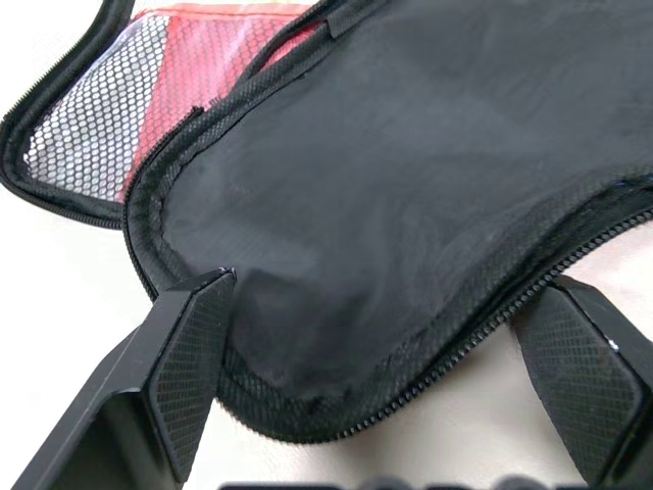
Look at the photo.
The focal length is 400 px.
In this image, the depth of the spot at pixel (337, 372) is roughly 92mm.
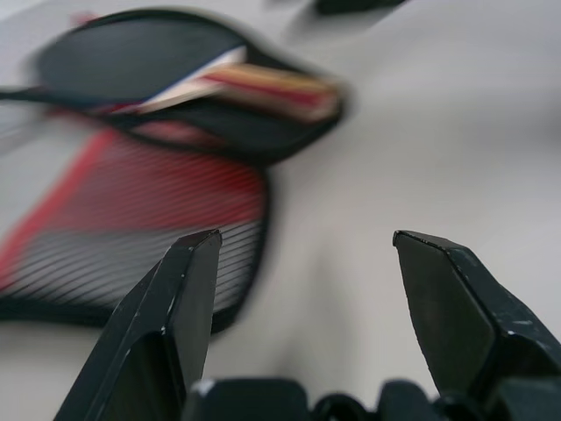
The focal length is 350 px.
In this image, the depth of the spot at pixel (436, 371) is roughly 77mm.
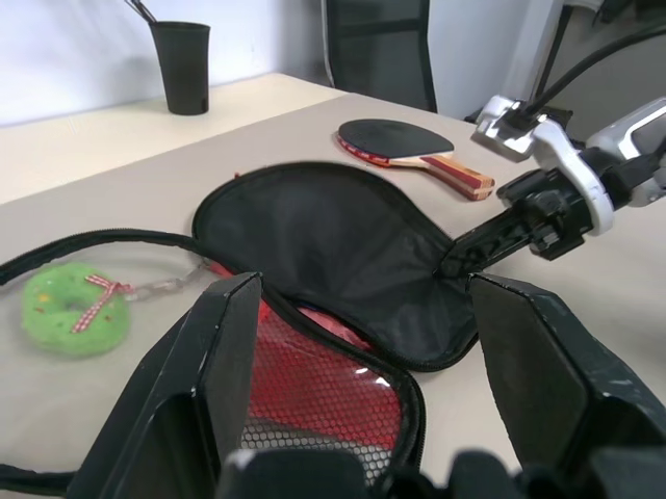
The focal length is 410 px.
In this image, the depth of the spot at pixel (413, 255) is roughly 347mm.
